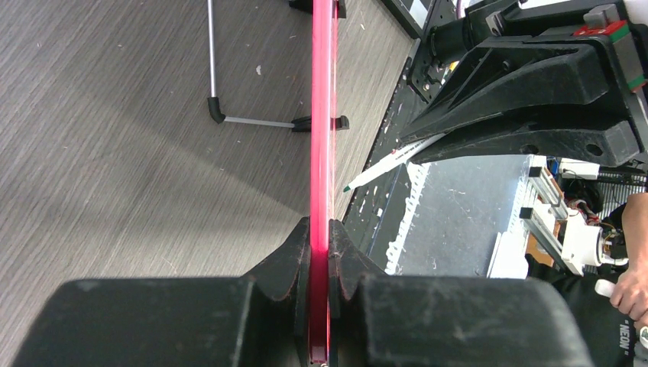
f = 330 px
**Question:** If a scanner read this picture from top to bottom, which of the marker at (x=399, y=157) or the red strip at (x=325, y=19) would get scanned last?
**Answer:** The marker.

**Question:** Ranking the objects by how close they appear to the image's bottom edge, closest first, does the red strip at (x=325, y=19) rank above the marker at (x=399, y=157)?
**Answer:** No.

